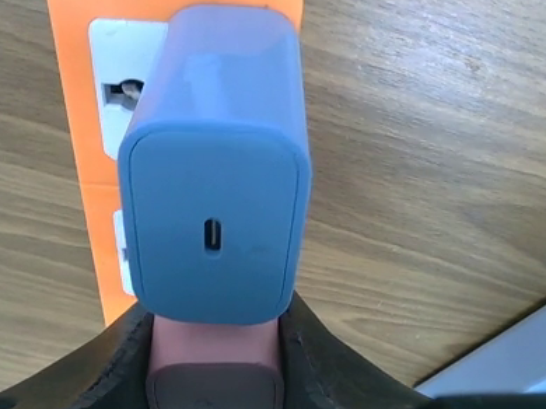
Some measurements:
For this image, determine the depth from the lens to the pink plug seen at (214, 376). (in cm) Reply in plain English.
The pink plug seen at (214, 376) appears at a camera distance of 11.3 centimeters.
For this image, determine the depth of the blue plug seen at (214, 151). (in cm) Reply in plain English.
The blue plug seen at (214, 151) appears at a camera distance of 7.9 centimeters.
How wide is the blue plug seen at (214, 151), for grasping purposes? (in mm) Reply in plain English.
The blue plug seen at (214, 151) has a width of 28 millimeters.
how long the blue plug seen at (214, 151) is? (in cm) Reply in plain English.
Taking its longest dimension, the blue plug seen at (214, 151) measures about 5.8 centimeters.
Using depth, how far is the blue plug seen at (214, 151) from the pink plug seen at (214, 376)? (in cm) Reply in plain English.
Taking depth into account, the blue plug seen at (214, 151) and the pink plug seen at (214, 376) are 5.3 centimeters apart.
